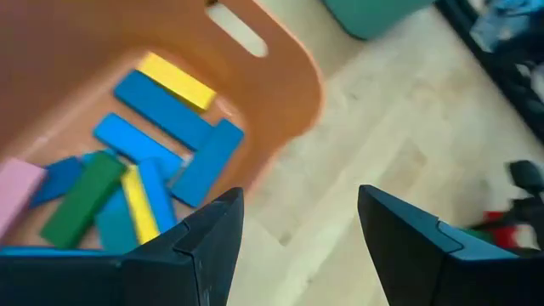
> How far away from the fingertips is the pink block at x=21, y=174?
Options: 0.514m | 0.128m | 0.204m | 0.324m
0.204m
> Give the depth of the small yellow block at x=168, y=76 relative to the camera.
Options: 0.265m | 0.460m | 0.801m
0.265m
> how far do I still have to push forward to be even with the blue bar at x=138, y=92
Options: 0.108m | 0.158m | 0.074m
0.158m
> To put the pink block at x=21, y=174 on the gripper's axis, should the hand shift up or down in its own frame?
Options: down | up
down
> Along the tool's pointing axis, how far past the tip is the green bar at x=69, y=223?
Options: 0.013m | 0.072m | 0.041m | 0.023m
0.072m
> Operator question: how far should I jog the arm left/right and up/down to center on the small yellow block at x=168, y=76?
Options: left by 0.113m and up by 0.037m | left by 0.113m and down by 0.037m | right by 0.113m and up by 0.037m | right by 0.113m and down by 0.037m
left by 0.113m and up by 0.037m
